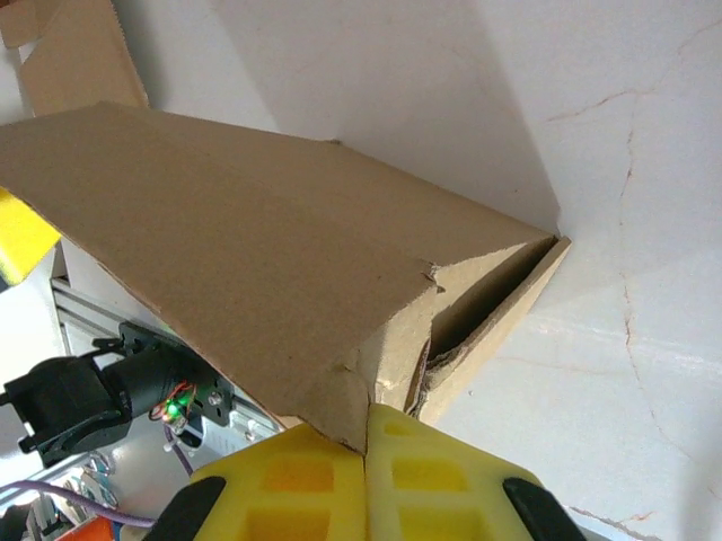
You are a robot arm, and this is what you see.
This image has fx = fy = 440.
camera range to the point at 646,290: 21 centimetres
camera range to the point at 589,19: 19 centimetres
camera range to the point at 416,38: 24 centimetres
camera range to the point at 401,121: 26 centimetres
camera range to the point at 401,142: 26 centimetres
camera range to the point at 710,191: 18 centimetres
